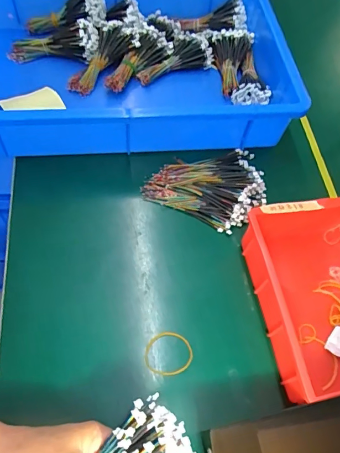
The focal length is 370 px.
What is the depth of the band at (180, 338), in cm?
37.2
